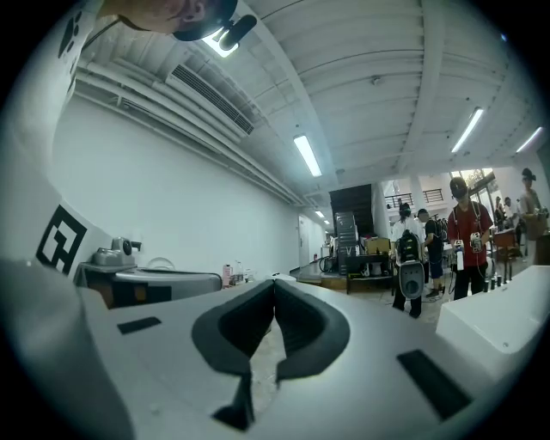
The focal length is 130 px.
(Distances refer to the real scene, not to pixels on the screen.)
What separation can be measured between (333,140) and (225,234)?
2419mm

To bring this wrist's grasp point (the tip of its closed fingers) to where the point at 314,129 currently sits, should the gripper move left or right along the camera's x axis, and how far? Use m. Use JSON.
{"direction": "right", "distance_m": 0.617}

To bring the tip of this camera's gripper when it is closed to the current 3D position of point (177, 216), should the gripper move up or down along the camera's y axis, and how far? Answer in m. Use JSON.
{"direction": "up", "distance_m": 0.081}

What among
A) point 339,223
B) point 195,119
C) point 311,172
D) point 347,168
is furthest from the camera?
point 339,223

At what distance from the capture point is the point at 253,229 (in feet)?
8.380

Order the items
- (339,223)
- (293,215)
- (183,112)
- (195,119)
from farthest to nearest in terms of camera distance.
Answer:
(293,215)
(339,223)
(195,119)
(183,112)

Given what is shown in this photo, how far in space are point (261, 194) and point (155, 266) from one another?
7.989 feet

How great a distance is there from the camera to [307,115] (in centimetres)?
150.9

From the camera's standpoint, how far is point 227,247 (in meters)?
1.952

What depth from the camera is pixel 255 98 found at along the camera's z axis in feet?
4.152

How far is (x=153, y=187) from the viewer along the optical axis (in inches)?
44.28

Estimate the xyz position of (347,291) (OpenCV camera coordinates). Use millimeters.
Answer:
(1571, 1534, 2264)

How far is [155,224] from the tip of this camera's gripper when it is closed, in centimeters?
161.5

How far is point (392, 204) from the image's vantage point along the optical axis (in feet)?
18.843

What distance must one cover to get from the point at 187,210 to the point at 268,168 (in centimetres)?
196.3

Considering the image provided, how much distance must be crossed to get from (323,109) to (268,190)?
7.171ft

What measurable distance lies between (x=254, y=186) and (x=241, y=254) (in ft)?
4.850

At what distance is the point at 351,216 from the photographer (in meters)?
3.133

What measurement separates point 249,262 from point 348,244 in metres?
2.499

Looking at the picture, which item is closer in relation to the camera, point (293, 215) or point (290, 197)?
point (290, 197)

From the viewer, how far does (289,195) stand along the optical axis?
3.516 m

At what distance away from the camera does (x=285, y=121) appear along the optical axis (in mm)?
1635

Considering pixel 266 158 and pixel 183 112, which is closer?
pixel 183 112

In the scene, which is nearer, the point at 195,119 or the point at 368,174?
the point at 195,119

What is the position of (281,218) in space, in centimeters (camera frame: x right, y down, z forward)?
(25.9, 0.8, 367.8)

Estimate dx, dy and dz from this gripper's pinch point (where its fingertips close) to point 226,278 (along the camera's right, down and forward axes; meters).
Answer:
(-0.553, 0.686, 1.340)

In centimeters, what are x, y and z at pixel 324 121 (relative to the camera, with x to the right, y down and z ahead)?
(77.5, -144.5, 158.5)
